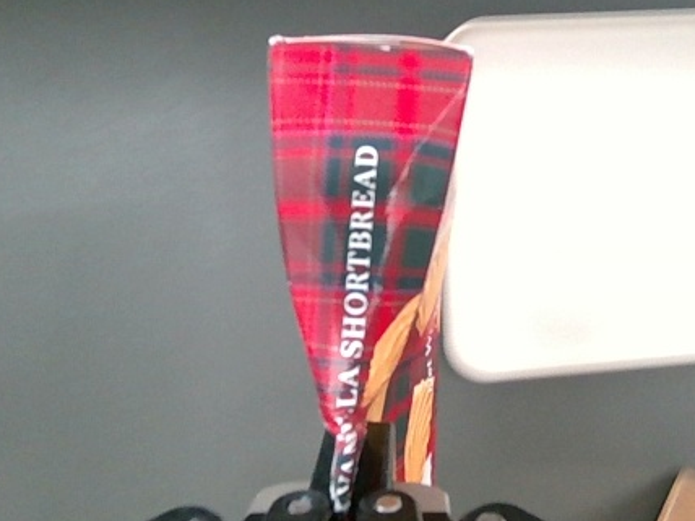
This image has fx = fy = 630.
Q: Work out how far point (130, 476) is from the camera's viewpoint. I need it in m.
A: 0.502 m.
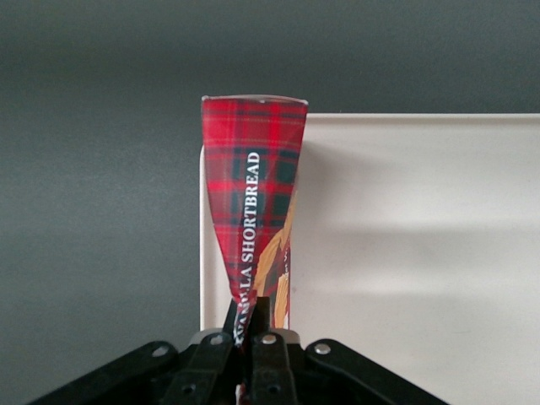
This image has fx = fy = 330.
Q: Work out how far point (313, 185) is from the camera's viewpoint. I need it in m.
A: 0.246 m.
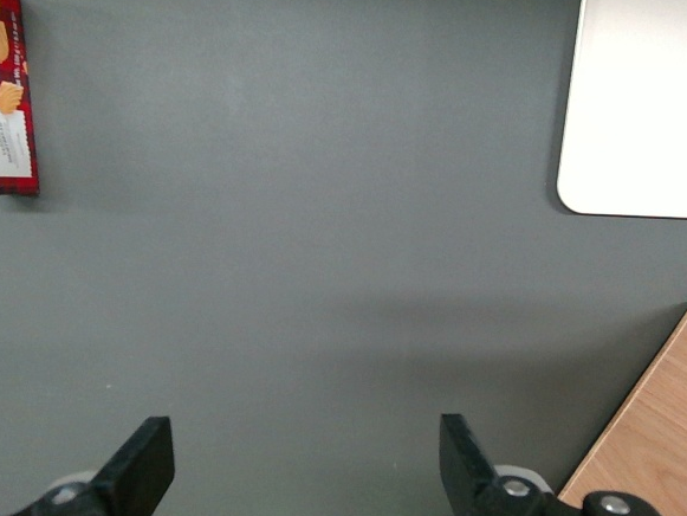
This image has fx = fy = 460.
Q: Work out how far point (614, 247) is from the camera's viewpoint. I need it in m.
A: 0.555 m.
